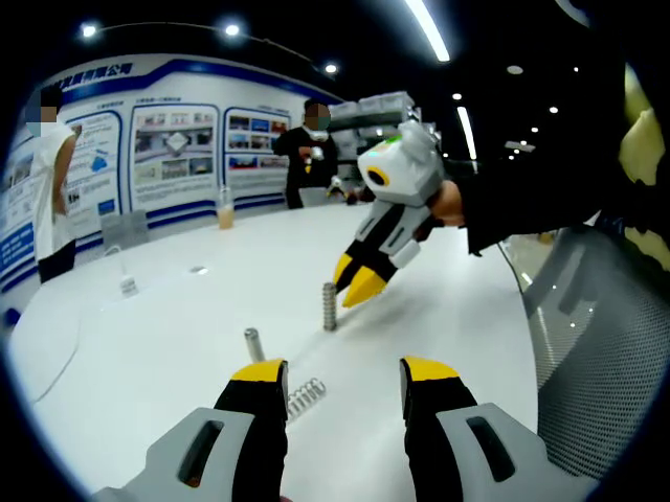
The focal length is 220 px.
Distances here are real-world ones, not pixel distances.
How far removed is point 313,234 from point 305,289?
0.373 metres

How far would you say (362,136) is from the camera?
3.366 m

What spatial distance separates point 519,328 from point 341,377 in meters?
0.242

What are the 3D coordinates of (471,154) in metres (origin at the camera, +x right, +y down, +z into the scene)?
(2.434, -1.904, 3.268)

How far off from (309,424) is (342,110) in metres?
3.025

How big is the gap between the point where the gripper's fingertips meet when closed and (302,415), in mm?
77

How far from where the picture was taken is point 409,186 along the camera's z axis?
19.6 cm

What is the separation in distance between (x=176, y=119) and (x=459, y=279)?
239.3cm

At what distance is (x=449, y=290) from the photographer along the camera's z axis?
33.3 cm

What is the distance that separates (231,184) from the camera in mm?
2080

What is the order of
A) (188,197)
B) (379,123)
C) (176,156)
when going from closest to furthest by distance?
(176,156)
(188,197)
(379,123)

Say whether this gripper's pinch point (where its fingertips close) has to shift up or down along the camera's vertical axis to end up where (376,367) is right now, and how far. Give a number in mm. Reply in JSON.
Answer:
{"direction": "down", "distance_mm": 47}

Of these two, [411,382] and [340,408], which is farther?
[340,408]

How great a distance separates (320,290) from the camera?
0.345 metres

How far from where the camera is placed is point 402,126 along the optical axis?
187 mm

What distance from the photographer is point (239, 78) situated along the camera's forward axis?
5.538 ft

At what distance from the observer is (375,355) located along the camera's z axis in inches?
8.18

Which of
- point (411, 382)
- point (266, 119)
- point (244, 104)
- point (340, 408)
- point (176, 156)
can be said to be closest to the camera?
point (411, 382)

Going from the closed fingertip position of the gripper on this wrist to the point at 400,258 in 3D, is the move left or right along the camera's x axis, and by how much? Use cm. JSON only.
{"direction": "right", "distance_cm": 5.5}

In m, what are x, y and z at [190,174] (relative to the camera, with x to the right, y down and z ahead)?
(-1.426, -0.790, 1.657)

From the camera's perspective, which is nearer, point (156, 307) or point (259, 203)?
point (156, 307)

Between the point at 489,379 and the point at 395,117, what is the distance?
272.3 cm

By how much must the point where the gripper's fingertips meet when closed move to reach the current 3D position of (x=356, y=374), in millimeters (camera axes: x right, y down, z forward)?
(12, 50, 68)

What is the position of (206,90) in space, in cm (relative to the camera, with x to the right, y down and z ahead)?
(-134.8, -168.9, 146.2)

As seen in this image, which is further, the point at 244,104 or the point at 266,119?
the point at 266,119

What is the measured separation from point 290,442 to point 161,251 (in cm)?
72.4

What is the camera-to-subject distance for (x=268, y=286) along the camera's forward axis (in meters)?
0.358
